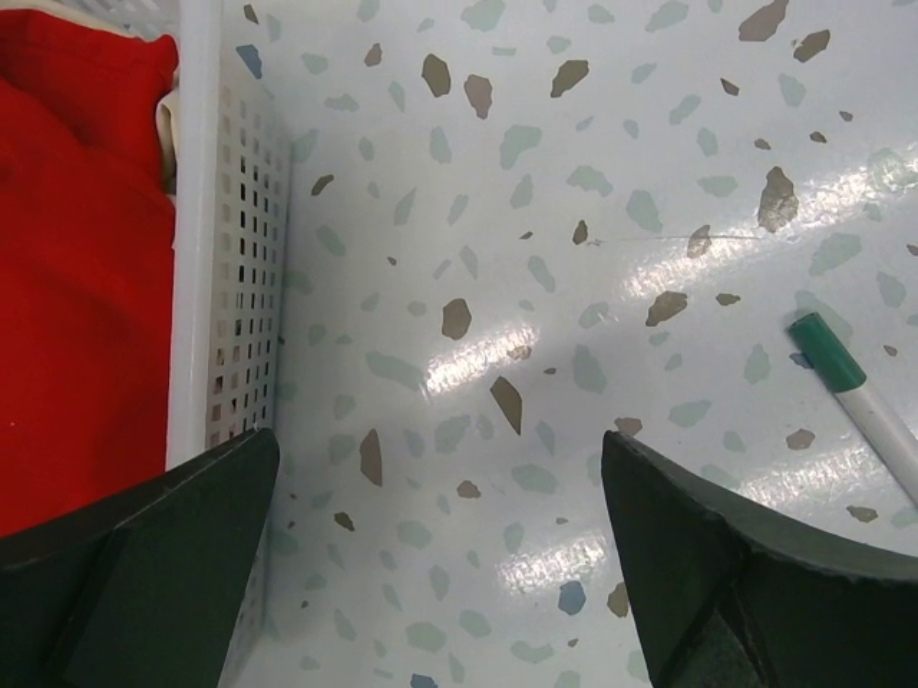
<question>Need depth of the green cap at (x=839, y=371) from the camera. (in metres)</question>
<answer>0.208 meters.</answer>
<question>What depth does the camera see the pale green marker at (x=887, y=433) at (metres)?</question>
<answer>0.208 meters.</answer>
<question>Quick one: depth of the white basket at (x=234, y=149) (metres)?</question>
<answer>0.206 meters.</answer>
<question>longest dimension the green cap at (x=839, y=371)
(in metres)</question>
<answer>0.032 meters.</answer>
